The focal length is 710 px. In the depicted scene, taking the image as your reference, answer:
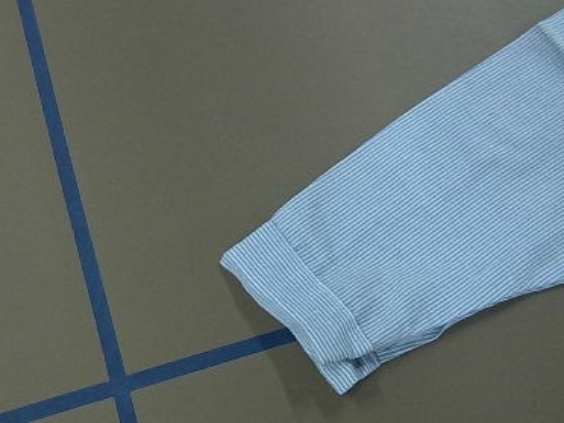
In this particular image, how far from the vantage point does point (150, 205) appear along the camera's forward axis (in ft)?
1.495

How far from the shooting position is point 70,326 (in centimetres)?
42.7

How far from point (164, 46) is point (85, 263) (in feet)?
0.528

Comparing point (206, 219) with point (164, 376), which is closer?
point (164, 376)

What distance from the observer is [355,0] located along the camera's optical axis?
1.685ft

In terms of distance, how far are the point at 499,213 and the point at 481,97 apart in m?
0.084

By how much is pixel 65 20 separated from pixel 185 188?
15.0 centimetres

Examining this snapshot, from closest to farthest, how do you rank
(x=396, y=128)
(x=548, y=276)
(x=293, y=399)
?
(x=293, y=399), (x=548, y=276), (x=396, y=128)

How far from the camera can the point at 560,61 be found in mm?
503

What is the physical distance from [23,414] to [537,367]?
31.3 cm

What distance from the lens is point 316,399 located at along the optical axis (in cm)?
42.1

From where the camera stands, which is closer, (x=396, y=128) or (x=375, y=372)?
(x=375, y=372)

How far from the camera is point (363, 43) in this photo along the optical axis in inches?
19.79

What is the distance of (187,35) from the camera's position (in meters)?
0.498

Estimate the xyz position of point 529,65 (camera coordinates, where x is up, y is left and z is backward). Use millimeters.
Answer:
(102, -174, -503)

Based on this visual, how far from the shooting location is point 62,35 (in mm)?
493

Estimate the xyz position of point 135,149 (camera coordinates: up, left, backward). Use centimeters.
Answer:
(4.1, 9.6, -46.8)

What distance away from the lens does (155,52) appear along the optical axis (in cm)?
49.2

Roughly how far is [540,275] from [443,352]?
82 mm

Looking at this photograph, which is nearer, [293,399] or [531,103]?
[293,399]

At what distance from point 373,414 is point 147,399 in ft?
0.447

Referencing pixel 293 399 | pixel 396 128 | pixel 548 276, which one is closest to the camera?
pixel 293 399

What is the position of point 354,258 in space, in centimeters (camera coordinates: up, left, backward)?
(-3.0, -4.6, -45.0)
